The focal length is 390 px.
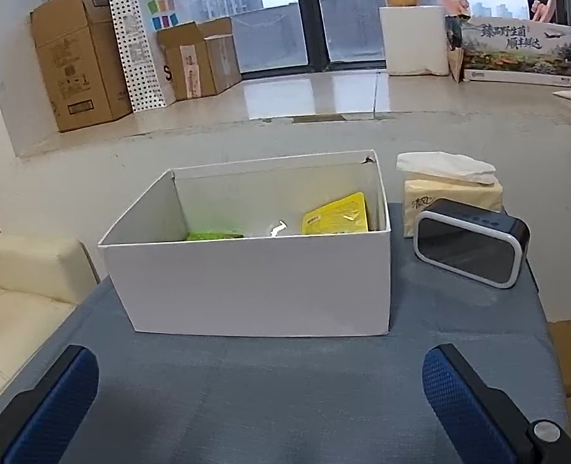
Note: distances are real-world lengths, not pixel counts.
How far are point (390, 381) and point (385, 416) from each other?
38 millimetres

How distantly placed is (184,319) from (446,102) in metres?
0.57

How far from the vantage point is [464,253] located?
1.362ft

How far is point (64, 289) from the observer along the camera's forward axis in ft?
3.00

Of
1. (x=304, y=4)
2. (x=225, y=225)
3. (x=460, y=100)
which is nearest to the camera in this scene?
(x=225, y=225)

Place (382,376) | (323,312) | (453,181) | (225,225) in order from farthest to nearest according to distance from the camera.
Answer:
(225,225) → (453,181) → (323,312) → (382,376)

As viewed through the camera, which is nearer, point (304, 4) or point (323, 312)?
point (323, 312)

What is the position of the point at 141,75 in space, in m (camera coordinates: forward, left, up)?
(0.947, 0.381, 0.425)

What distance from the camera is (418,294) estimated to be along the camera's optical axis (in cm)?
41.6

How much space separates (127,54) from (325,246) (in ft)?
2.93

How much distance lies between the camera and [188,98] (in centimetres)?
101.6

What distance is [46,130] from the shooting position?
0.97m

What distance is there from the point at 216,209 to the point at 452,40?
700 millimetres

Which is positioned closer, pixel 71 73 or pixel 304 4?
pixel 71 73

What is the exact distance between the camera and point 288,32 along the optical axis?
43.70 inches

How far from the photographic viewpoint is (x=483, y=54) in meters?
0.76

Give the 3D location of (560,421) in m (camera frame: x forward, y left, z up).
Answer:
(0.244, -0.237, -0.157)

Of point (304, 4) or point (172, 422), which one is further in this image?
point (304, 4)

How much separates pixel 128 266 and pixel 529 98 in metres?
0.76

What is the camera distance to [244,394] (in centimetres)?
33.3

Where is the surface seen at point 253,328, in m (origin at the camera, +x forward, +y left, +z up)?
(0.390, 0.031, -0.098)

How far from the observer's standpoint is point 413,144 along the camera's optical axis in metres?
0.63

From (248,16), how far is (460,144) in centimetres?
84.0
